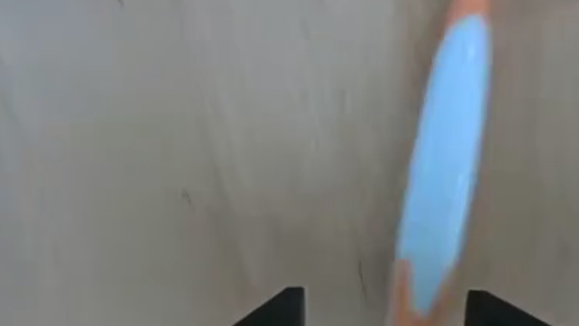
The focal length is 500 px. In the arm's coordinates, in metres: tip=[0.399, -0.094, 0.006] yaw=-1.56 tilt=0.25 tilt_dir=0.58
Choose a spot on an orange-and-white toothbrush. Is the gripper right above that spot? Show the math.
Orange-and-white toothbrush: at (453, 105)
Where the gripper would land: (386, 294)
Error right in the picture ≈ 0.014 m
Error up in the picture ≈ 0.044 m
Picture right, in the arm's axes = (cos(yaw), sin(yaw)) = (cos(-1.56), sin(-1.56)) = (0.011, -1.000)
Picture up, in the arm's axes = (-sin(yaw), cos(yaw)) = (1.000, 0.011)
Move = error right × picture right + error up × picture up = 0.014 × (0.011, -1.000) + 0.044 × (1.000, 0.011) = (0.044, -0.014) m
Target = tip + move = (0.399, -0.094) + (0.044, -0.014) = (0.443, -0.108) m
Length of the move = √(0.044² + (-0.014)²) = 0.046 m
Lined up (within 0.02 m)? 0.046 ≥ 0.02, so no
